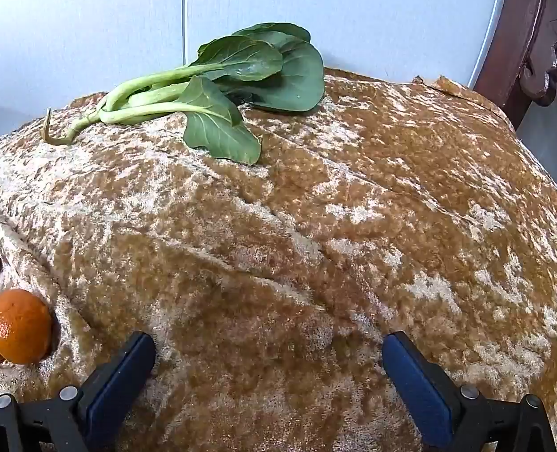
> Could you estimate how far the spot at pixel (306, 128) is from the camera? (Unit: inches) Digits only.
7.6
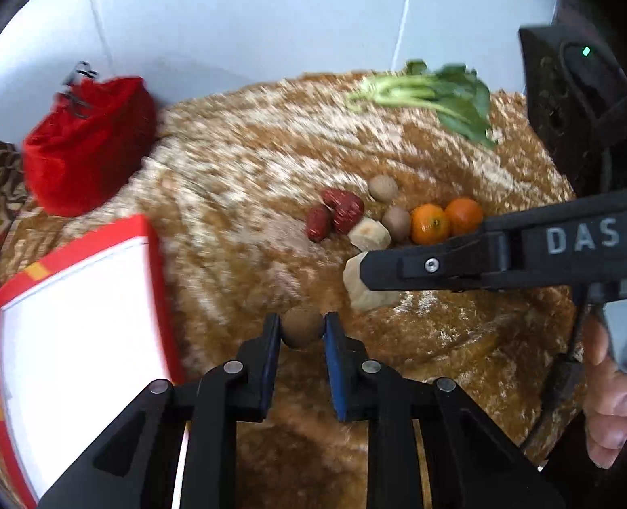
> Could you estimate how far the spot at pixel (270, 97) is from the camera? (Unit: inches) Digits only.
9.8
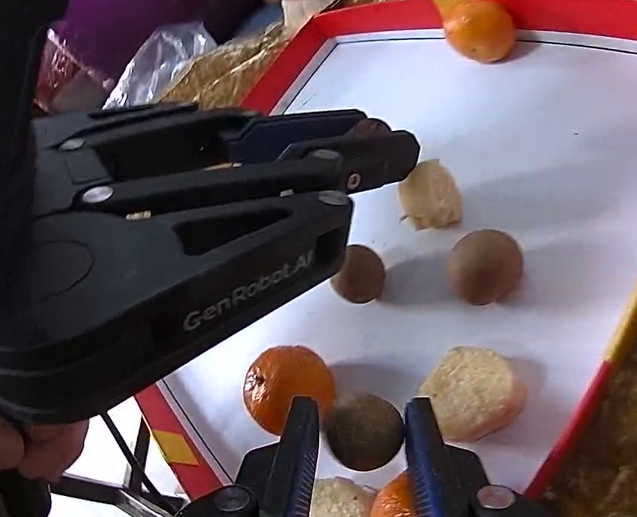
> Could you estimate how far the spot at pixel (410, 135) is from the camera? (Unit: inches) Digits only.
6.1
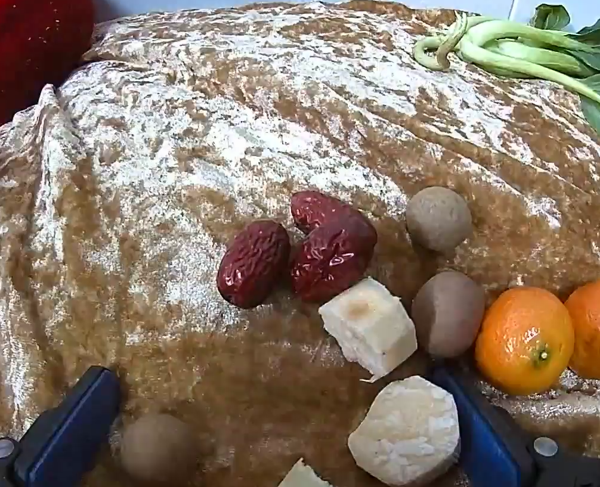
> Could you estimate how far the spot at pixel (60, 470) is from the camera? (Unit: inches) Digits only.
2.3
